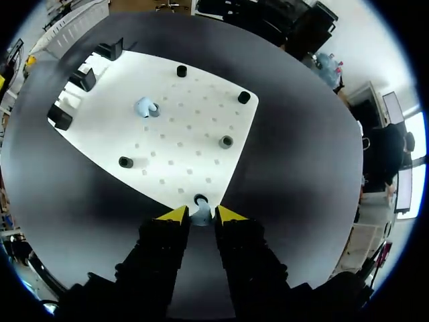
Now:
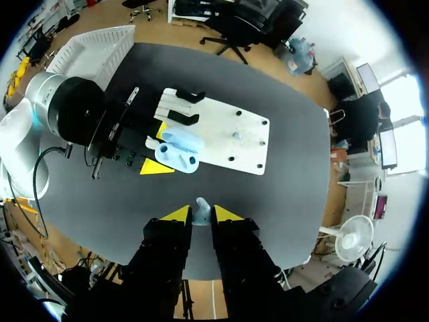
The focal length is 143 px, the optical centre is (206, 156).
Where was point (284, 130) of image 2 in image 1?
[293, 129]
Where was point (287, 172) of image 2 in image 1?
[281, 222]
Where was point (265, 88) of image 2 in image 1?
[262, 54]
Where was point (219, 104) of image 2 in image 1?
[153, 59]
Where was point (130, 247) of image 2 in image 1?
out of view
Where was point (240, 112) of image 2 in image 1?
[185, 69]
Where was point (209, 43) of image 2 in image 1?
hidden
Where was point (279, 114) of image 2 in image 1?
[286, 97]
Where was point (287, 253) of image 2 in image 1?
out of view
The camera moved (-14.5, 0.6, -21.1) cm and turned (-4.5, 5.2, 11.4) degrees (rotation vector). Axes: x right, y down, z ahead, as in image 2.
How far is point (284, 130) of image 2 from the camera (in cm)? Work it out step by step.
In image 1: (293, 129)
Lens distortion: too large to triangulate
Depth by eye ≈ 38.6 cm
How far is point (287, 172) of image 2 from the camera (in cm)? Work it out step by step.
In image 1: (281, 222)
Lens distortion: too large to triangulate
Depth by eye ≈ 37.1 cm
